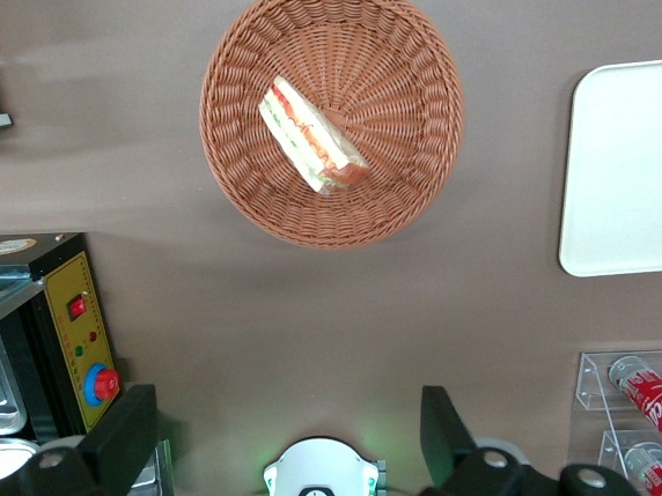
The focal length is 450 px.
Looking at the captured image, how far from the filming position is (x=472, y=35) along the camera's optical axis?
1.691 feet

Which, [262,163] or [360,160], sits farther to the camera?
[262,163]

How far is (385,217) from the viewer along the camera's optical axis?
21.69 inches

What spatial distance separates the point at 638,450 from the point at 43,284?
0.835 meters

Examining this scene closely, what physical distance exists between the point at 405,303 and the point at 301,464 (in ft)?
0.971

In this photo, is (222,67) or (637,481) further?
(637,481)

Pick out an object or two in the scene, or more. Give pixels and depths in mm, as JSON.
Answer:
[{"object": "tray", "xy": [630, 174], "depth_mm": 564}, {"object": "basket", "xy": [410, 191], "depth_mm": 545}, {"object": "sandwich", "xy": [309, 134], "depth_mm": 464}]

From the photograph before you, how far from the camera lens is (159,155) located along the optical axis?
0.574 metres

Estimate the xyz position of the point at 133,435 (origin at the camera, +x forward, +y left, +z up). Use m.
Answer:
(0.130, 0.058, -0.055)

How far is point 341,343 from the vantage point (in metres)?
0.664

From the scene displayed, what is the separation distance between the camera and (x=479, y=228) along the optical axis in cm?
59.6

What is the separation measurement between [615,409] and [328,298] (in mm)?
477

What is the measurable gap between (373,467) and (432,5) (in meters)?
0.664

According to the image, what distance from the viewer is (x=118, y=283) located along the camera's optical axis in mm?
640

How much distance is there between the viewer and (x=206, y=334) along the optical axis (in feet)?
2.182

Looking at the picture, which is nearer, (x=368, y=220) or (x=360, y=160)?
(x=360, y=160)

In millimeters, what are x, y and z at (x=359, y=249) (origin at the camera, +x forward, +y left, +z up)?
(611, -38, -2)

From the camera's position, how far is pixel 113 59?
535 millimetres
